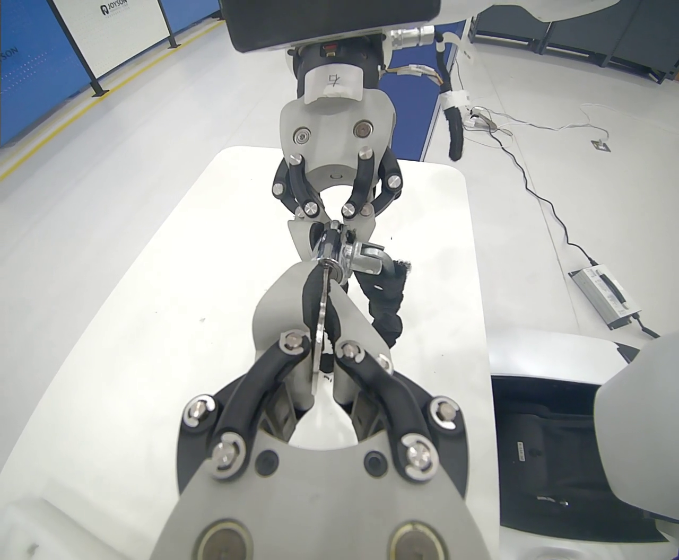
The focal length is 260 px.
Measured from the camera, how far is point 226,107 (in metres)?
2.120

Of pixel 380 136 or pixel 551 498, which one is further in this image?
pixel 551 498

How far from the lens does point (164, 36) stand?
9.600 feet

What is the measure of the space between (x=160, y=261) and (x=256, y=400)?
47.5 cm

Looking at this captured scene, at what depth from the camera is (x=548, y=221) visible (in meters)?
1.289

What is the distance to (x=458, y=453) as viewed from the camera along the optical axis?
6.4 cm

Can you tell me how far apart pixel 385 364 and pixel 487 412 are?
31.3cm

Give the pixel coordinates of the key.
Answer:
(319,323)

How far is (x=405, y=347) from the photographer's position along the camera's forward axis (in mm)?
354

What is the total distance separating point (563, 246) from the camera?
3.916 feet

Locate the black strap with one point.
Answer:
[387, 313]

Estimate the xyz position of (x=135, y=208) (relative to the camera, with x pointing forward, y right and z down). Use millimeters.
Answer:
(1476, -1134, -457)

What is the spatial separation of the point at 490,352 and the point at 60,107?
3.843 metres

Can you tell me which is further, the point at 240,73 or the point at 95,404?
the point at 240,73

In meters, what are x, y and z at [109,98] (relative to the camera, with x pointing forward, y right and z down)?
(2.407, -2.218, -1.919)

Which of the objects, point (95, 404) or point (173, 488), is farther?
point (95, 404)

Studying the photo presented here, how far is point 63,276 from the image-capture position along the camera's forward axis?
122.6 cm

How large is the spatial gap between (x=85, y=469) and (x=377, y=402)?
418 millimetres

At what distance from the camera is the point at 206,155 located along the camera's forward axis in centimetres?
174.9
